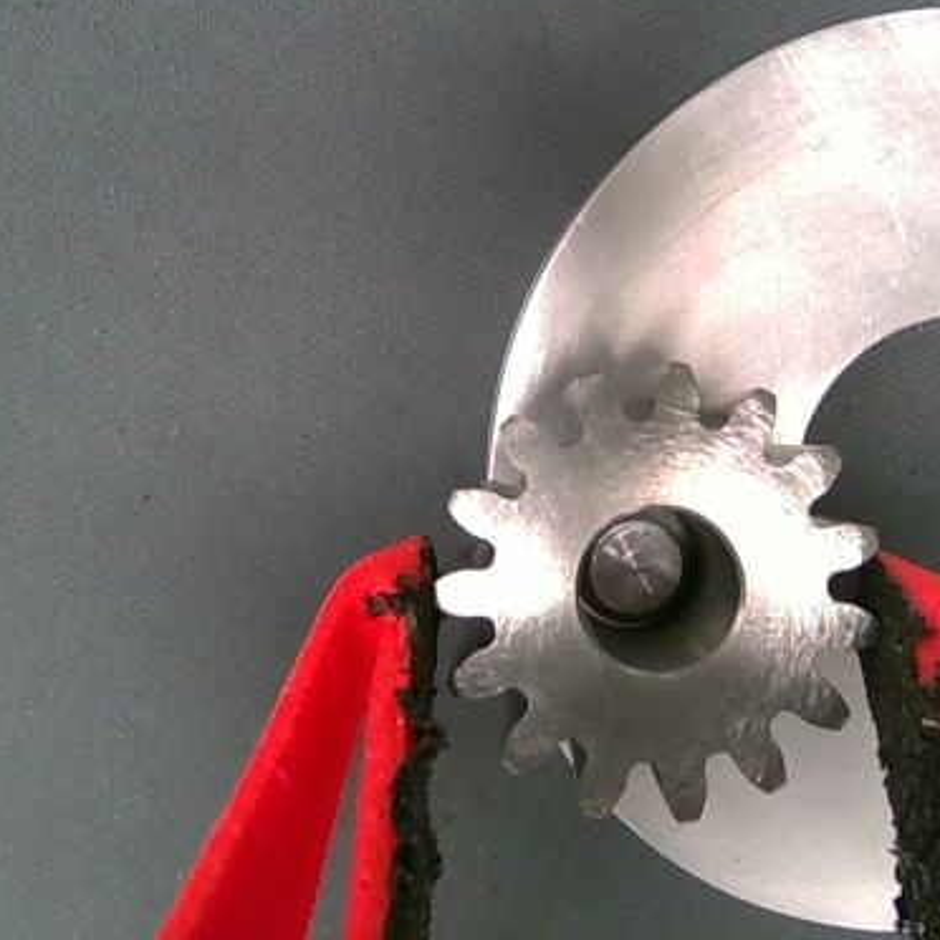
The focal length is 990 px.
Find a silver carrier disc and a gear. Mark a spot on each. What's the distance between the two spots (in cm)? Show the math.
Silver carrier disc: pixel (900, 170), depth ≈ 13.5 cm
Gear: pixel (653, 592), depth ≈ 10.2 cm
Offset in the image plane ≈ 6.2 cm
Depth offset = 13.5 - 10.2 = 3.3 cm
Straight-line distance = √(offset in the image plane² + depth offset²) = √(6.2² + 3.3²) = 7.0 cm
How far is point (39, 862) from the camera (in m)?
0.14
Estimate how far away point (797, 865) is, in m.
0.14
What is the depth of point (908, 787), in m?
0.08
